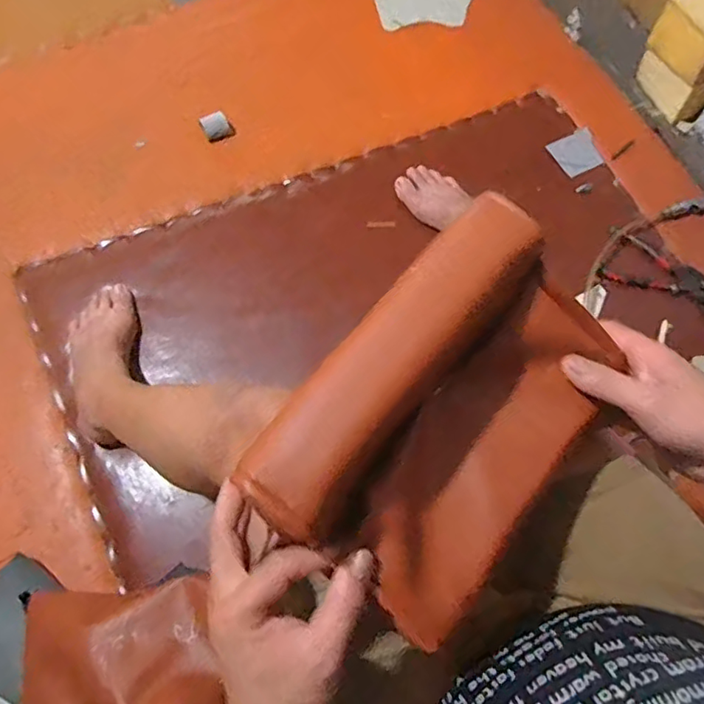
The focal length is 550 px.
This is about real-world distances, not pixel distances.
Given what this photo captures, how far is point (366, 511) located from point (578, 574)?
216mm

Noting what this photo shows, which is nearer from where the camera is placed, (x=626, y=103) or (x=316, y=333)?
(x=316, y=333)

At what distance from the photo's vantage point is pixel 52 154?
3.157 ft

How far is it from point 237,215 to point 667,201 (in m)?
0.731

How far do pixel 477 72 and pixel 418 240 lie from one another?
16.12 inches

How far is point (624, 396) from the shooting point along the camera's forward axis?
386 millimetres

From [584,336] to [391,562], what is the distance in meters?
0.218

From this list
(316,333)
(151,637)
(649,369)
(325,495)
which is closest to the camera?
(325,495)

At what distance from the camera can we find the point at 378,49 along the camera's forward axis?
3.567ft

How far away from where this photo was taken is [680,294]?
0.875 meters

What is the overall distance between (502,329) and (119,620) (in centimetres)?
54.4

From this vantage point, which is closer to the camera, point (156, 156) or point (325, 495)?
point (325, 495)

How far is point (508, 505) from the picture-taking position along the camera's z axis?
0.397 metres

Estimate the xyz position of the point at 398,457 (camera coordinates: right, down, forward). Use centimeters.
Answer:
(3.1, 7.1, 37.0)

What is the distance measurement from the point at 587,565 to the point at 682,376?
0.173 meters

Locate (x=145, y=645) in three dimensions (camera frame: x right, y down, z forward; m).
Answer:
(-0.230, 0.326, 0.612)

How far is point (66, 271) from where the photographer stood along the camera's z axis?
35.24 inches

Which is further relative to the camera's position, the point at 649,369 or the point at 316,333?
the point at 316,333

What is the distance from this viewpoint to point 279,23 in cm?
107.5

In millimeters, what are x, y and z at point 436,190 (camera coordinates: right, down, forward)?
(142, -271, 924)

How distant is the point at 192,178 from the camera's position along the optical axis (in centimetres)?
96.5

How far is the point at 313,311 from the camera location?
84.8cm

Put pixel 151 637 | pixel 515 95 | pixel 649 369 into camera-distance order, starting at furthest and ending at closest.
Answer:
pixel 515 95 > pixel 151 637 > pixel 649 369
